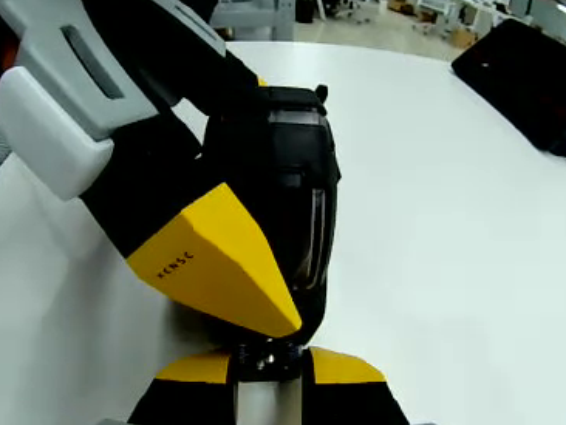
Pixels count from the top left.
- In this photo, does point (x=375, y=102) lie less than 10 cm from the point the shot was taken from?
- Nope
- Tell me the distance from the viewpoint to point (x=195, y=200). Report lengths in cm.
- 6.9 cm
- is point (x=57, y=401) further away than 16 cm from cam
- Nope
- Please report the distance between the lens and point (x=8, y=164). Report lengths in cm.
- 20.6 cm
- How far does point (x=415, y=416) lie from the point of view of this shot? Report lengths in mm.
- 110 mm
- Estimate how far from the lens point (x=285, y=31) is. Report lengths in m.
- 0.806 m
